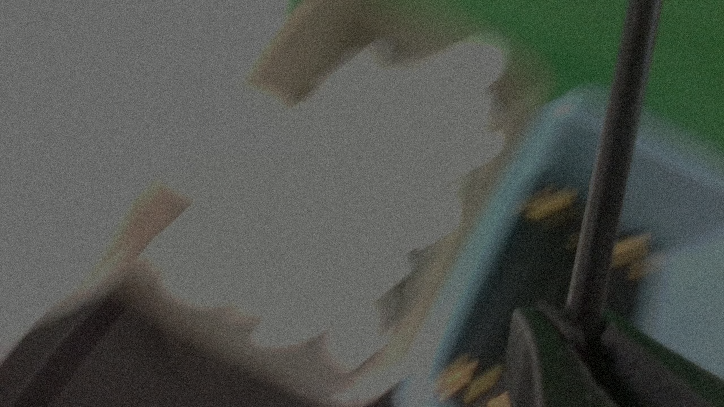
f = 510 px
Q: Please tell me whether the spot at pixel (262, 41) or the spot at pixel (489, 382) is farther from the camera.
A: the spot at pixel (262, 41)
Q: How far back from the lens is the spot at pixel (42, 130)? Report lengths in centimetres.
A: 45.4cm
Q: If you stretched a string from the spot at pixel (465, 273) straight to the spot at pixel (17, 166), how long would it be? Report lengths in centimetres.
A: 38.1cm
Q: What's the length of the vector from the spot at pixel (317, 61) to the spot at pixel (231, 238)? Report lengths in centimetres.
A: 18.5cm
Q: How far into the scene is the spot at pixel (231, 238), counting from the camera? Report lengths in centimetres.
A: 39.9cm
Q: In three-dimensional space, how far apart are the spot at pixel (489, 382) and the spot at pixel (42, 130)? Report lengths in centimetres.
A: 44.0cm
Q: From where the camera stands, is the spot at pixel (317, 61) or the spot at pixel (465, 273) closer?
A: the spot at pixel (465, 273)
